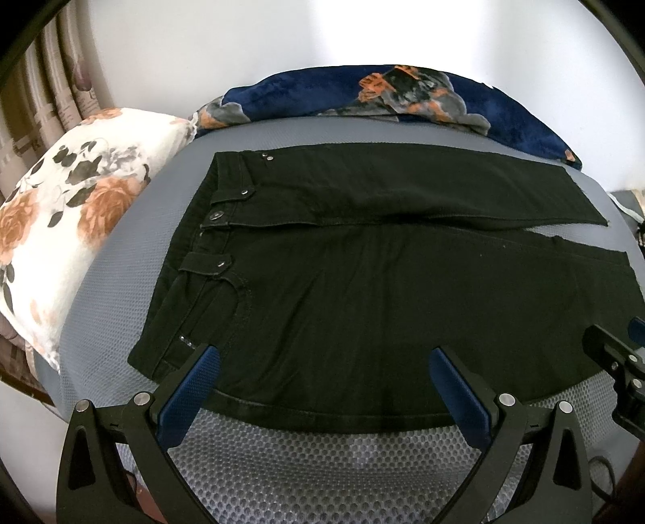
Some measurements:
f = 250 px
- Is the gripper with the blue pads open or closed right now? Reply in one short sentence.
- The gripper is open, with a wide gap between its blue pads.
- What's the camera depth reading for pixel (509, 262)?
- 0.215 meters
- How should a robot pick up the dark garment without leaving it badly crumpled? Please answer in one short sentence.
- Grip it firmly by the waistband and lift slowly so the legs hang down freely.
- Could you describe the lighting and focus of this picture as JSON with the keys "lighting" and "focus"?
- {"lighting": "bright", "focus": "mostly sharp"}
